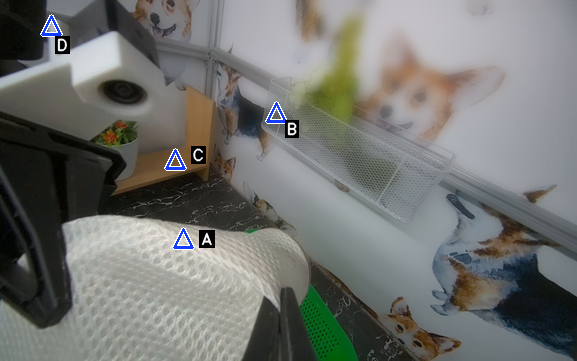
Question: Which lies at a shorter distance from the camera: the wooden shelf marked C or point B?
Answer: Point B.

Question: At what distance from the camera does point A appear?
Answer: ~0.099m.

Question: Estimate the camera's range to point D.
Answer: ~0.117m.

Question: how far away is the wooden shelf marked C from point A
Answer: ~0.731m.

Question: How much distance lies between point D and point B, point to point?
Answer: ~0.390m.

